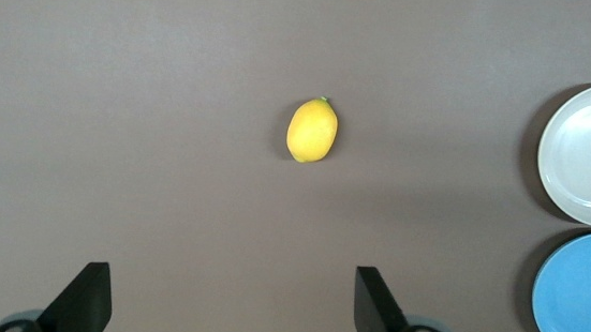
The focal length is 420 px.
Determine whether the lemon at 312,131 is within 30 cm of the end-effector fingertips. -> No.
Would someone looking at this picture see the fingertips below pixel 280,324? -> No.
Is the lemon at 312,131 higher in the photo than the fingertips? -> Yes.
